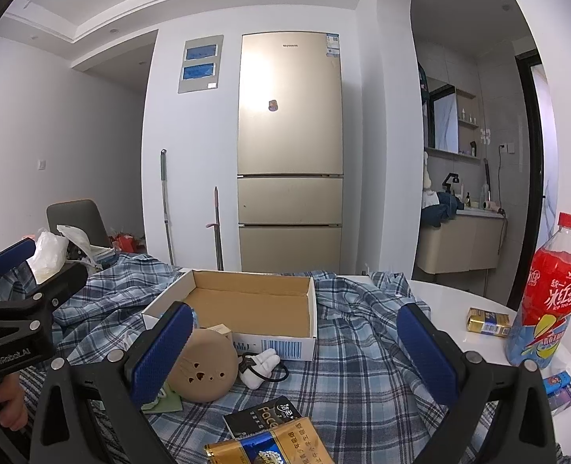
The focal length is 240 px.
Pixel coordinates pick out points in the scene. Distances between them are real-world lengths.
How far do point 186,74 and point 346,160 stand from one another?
141.1cm

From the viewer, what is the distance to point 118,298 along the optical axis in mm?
357

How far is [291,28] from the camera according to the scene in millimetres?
1393

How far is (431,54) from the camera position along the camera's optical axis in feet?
4.519

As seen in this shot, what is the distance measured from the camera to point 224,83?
59.30 inches

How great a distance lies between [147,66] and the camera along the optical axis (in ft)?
6.916

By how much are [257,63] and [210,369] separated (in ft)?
4.262

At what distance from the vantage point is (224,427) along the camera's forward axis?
17.0 cm

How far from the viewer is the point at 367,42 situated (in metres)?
1.237

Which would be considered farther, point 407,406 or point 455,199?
point 455,199

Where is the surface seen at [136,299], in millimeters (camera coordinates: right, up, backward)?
(-267, -119, -363)

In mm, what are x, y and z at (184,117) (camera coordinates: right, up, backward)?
(-767, 859, -1569)

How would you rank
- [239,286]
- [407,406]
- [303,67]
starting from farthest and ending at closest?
[303,67], [239,286], [407,406]

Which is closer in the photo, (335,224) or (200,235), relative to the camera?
(335,224)

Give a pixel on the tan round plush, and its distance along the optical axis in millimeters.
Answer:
(205, 365), 205 millimeters

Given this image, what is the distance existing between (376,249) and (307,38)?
1275mm

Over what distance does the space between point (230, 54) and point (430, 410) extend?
6.826 feet

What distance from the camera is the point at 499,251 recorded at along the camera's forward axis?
124.9 centimetres
